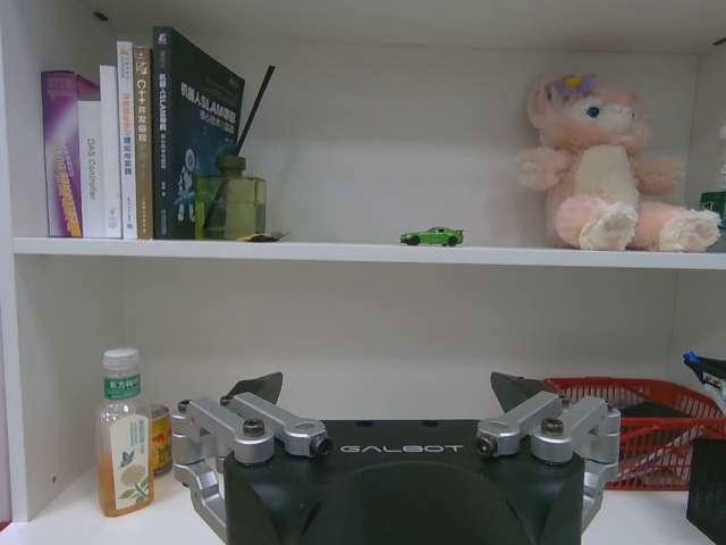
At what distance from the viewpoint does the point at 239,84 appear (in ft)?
2.317

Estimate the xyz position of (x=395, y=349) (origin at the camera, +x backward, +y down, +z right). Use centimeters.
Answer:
(-77.4, 12.2, 5.4)

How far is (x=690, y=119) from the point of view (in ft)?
2.451

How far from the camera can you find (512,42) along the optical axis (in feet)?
2.295

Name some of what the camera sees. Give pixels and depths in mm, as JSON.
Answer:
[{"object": "pink teddy bear", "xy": [600, 170], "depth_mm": 636}, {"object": "tiny green car", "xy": [431, 237], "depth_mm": 574}]

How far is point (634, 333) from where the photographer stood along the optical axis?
78.5cm

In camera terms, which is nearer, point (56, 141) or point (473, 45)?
point (56, 141)

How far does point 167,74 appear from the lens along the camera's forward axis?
1.776 feet

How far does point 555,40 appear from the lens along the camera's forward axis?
688 mm

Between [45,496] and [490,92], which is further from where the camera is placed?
[490,92]

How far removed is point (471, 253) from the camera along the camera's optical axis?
1.700 ft

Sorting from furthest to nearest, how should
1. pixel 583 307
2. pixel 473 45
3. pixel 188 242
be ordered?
1. pixel 583 307
2. pixel 473 45
3. pixel 188 242

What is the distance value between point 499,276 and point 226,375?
0.500 m

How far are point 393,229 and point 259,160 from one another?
0.819 feet

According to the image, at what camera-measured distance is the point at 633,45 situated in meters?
0.706

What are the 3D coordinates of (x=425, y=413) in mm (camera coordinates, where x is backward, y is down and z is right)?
(-783, 237, 109)

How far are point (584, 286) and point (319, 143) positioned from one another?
20.34 inches

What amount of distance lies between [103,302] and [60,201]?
0.633 ft
